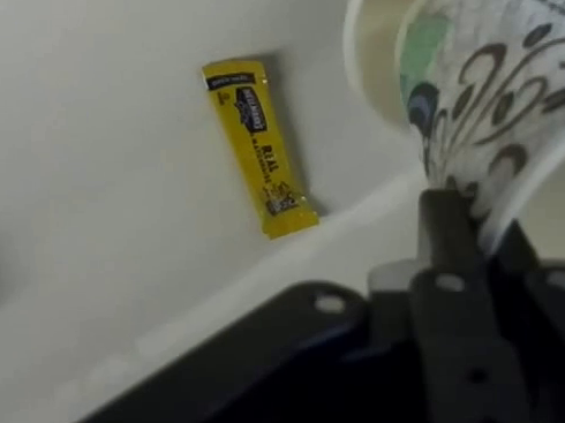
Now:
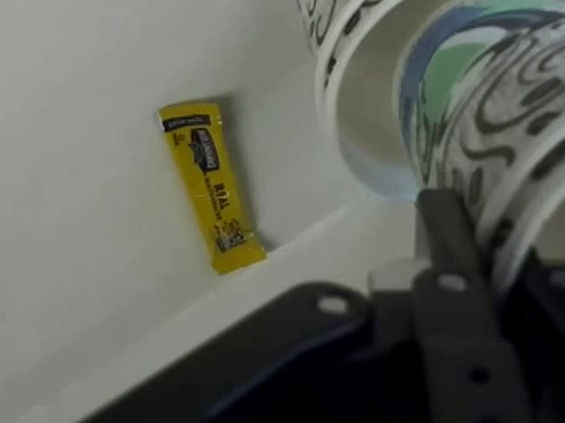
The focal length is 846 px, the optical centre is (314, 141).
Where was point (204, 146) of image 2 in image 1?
[250, 106]
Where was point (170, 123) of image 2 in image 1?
[213, 82]
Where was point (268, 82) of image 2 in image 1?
[317, 39]
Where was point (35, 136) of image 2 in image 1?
[77, 93]
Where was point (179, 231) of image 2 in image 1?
[229, 192]
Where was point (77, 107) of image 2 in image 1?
[119, 64]
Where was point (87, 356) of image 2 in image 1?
[140, 315]
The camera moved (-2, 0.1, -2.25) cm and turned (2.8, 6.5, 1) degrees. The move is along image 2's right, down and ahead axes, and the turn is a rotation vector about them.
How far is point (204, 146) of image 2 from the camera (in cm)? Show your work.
Same point in image 1: (250, 106)
Lens distortion: small
With the camera's turn undone = (250, 106) rotated by (-2.8, -6.5, -1) degrees = (152, 149)
Parallax in x = 152 − 204 = -52 px
Pixels from centre = 152 − 314 = -162 px
Depth = (focal length × move right − pixels from centre × move ahead) / parallax = (846 × (-2) − (-162) × (-2.25)) / (-52) = (-1692 − 364.5) / (-52) = -2056.5 / (-52) = 39.5 cm
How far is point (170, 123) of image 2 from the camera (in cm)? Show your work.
Same point in image 1: (213, 82)
Lens distortion: small
With the camera's turn undone = (213, 82) rotated by (-2.8, -6.5, -1) degrees = (114, 125)
Parallax in x = 114 − 170 = -56 px
Pixels from centre = 114 − 314 = -200 px
Depth = (focal length × move right − pixels from centre × move ahead) / parallax = (846 × (-2) − (-200) × (-2.25)) / (-56) = (-1692 − 450) / (-56) = -2142 / (-56) = 38.2 cm
